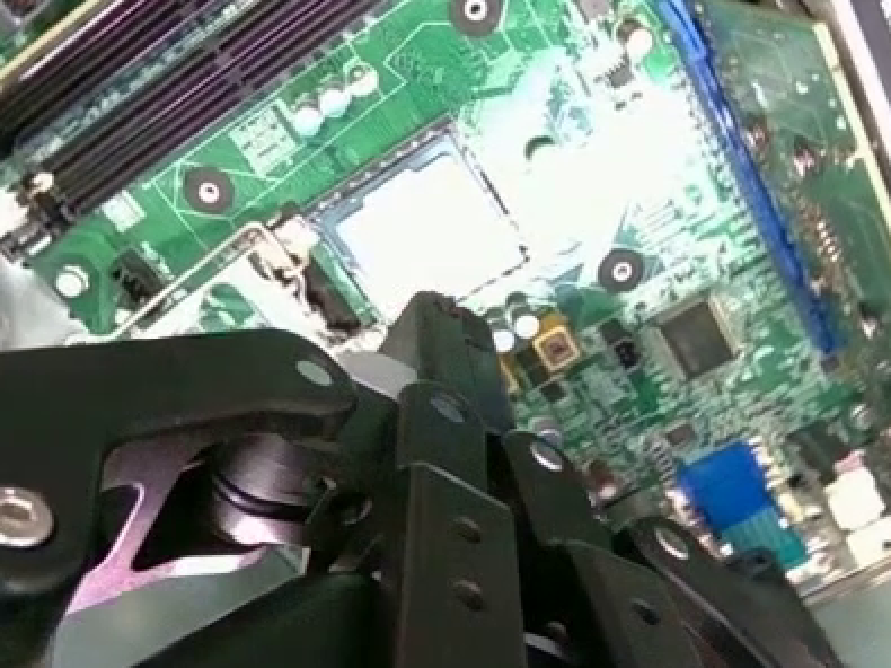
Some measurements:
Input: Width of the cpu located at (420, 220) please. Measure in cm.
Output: 3.9
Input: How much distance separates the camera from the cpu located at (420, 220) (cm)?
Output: 21.9
